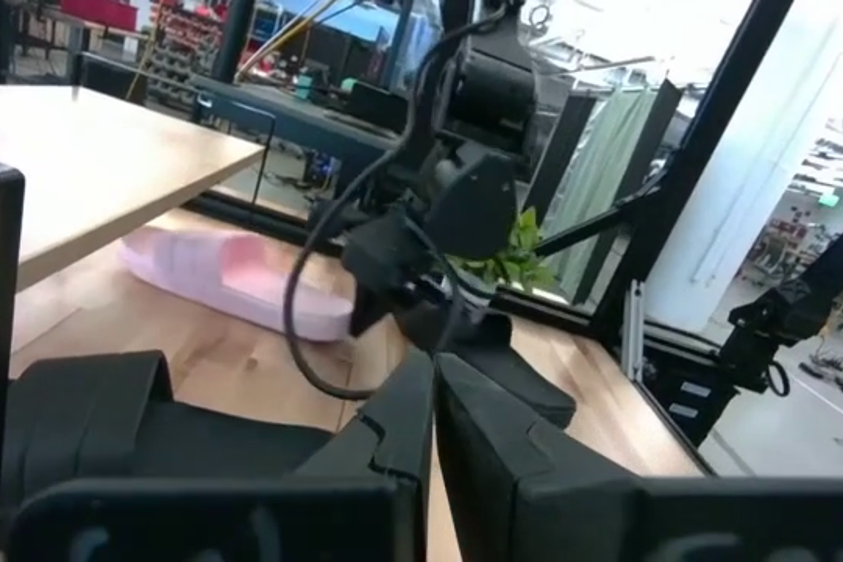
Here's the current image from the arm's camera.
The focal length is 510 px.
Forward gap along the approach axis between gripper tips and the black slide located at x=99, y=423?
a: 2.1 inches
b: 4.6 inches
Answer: b
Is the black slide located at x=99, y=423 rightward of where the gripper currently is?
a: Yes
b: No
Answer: b
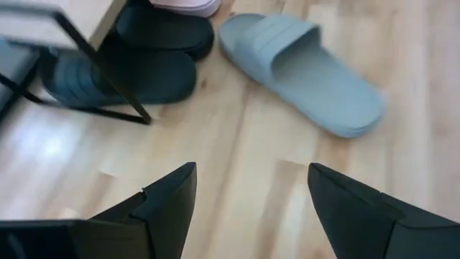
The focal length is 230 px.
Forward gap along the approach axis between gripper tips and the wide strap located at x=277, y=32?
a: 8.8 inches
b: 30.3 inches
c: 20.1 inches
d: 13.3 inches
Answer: a
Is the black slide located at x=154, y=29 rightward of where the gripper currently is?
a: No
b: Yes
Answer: a
